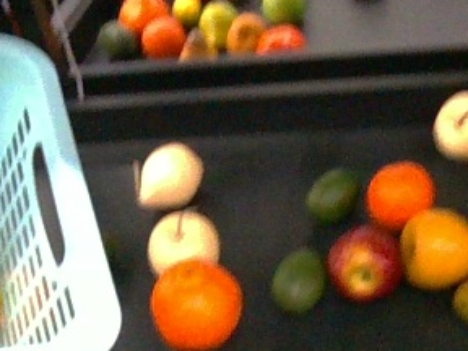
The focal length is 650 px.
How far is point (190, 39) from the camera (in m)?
1.021
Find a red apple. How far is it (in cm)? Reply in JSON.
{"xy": [364, 260], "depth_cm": 67.4}
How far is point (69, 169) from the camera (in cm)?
47.1
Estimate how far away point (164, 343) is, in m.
0.688
